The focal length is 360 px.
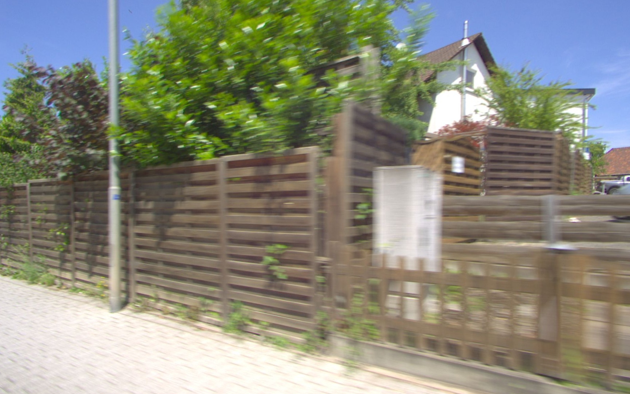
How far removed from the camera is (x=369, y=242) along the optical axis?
3.80 metres

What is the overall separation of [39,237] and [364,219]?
21.4 feet

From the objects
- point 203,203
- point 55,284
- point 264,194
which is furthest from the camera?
point 55,284

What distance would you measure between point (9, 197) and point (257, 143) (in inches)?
274

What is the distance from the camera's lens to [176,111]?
14.5ft

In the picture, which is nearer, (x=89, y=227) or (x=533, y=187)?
(x=89, y=227)

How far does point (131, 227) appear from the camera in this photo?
490cm

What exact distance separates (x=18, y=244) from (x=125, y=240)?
427cm

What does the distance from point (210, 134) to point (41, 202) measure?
4.10 metres

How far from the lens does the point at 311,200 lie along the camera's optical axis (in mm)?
3246

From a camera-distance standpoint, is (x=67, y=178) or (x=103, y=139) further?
(x=67, y=178)

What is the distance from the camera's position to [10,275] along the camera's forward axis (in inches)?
288

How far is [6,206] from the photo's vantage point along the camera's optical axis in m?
7.54

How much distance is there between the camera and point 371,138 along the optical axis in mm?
3746

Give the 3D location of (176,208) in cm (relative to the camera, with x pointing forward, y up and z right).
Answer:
(434, -14, -168)

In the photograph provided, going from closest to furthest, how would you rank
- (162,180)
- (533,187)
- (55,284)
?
(162,180)
(55,284)
(533,187)

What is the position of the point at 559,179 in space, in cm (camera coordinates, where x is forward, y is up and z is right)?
(771, 36, 527)

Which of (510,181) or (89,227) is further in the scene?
(510,181)

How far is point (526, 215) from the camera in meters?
4.11

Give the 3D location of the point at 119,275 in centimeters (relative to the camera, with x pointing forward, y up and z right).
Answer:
(465, -99, -256)

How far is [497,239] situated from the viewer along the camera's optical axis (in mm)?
4288

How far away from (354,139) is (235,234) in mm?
1554

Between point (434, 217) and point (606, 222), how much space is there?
1.89 meters
